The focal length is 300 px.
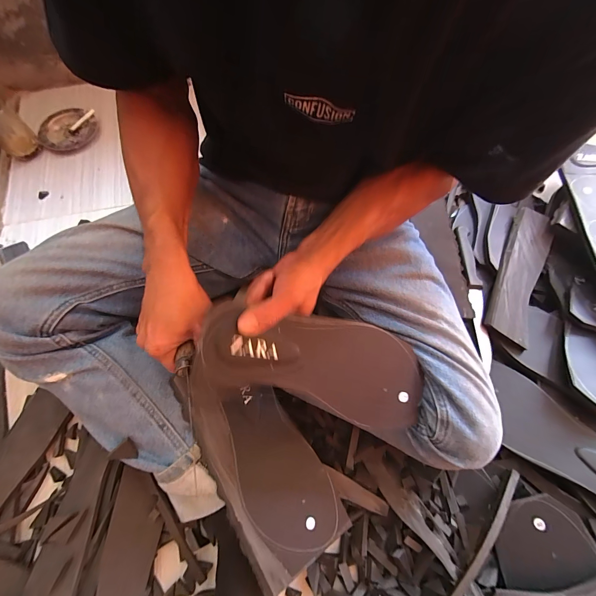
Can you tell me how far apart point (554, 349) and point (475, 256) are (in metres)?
0.181

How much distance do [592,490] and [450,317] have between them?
24.6cm

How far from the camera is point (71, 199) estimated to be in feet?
1.905

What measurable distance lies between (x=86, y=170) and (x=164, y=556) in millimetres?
681

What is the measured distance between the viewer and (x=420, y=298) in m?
0.376

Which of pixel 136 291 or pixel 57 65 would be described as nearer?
pixel 136 291

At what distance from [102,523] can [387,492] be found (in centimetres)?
36.0

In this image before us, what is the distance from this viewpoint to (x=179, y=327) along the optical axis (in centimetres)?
28.5

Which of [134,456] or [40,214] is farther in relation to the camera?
[40,214]

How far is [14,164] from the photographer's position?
60.7 centimetres

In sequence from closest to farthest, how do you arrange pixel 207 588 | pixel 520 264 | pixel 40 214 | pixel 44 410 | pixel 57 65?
pixel 207 588, pixel 44 410, pixel 520 264, pixel 40 214, pixel 57 65

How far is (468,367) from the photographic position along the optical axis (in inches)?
13.25

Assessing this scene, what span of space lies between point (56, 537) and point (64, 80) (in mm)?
878

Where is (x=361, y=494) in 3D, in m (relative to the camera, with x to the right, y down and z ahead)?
(0.082, 0.254, 0.385)

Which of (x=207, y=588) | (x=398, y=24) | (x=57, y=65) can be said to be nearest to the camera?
(x=398, y=24)

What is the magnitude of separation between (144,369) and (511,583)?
0.482 meters

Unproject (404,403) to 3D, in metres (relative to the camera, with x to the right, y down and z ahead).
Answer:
(0.119, 0.117, 0.331)

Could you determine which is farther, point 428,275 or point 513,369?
point 513,369

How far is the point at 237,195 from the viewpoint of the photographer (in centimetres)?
40.4

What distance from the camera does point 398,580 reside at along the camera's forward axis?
36.0cm

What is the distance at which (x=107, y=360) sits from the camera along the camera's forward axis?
34.1cm

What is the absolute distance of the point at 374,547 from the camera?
375mm

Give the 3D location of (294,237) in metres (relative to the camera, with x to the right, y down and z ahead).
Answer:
(-0.005, -0.080, 0.396)
